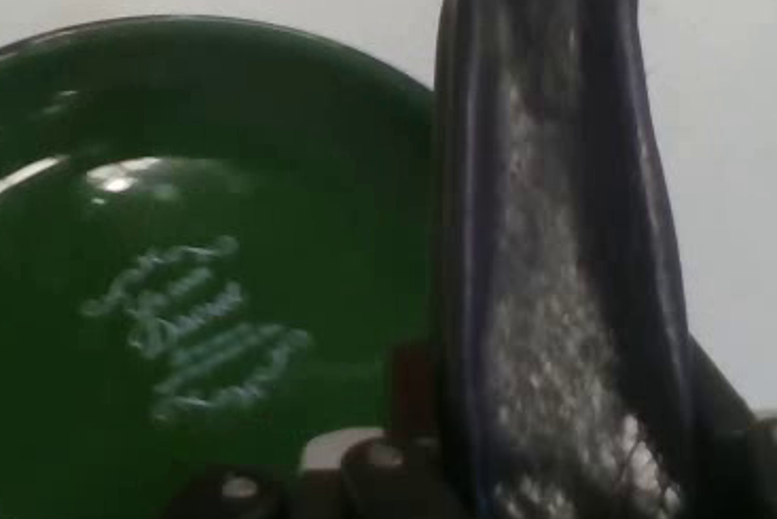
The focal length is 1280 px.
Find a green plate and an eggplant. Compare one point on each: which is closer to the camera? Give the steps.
Green plate: at (121, 261), depth ≈ 40.6 cm
Eggplant: at (564, 329), depth ≈ 15.9 cm
Depths: 15.9 < 40.6
Closer: eggplant
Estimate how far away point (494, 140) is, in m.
0.167
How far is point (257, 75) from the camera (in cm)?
43.3
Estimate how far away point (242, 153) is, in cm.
43.1
